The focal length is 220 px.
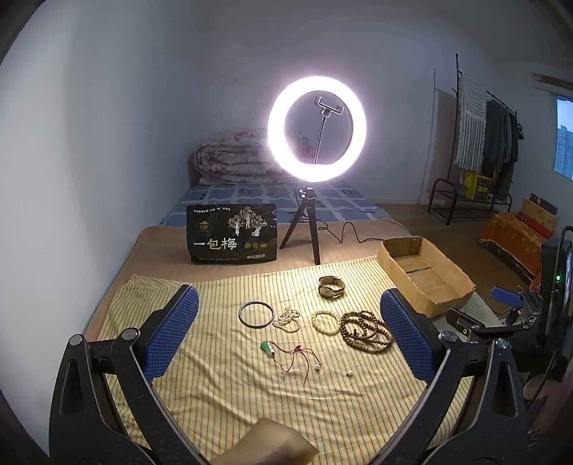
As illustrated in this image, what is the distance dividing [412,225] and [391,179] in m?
0.572

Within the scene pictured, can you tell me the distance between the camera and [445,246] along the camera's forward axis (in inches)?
51.66

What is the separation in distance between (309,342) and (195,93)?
1473 mm

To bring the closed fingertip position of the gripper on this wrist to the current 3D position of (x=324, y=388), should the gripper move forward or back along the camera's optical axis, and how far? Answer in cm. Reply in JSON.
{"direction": "forward", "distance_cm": 13.8}

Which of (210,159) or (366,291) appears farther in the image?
(210,159)

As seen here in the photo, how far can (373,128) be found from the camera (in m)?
1.738

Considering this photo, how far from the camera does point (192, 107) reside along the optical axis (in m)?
1.131

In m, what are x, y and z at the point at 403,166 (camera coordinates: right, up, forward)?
(1.152, 0.591, 1.930)

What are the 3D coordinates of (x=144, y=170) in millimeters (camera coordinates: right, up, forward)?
(-504, 195, 642)

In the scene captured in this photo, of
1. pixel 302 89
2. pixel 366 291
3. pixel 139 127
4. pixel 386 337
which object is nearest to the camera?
pixel 386 337

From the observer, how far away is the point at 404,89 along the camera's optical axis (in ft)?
5.197

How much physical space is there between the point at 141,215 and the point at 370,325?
75.0cm

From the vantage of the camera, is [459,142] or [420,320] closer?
[420,320]

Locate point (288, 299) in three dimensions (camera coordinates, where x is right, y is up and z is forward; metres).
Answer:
(0.002, -0.157, 0.453)

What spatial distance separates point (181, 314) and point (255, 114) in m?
1.728

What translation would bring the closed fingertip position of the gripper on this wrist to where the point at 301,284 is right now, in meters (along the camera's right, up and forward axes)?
(0.034, -0.101, 0.367)

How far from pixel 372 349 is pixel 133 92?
90.8cm

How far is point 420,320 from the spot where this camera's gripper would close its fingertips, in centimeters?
7.9

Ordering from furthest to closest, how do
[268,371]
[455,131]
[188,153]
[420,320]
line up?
[455,131] > [188,153] > [268,371] > [420,320]

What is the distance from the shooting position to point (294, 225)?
619mm

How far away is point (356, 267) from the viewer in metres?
0.564

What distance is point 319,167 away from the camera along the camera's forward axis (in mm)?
526

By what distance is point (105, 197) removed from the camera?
1.390ft

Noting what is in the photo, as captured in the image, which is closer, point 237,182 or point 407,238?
point 407,238

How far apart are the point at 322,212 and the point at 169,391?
0.849 m

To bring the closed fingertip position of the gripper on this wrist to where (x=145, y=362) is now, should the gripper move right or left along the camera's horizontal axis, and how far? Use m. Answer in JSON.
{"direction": "left", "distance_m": 0.053}

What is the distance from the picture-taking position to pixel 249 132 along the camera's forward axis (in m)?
1.216
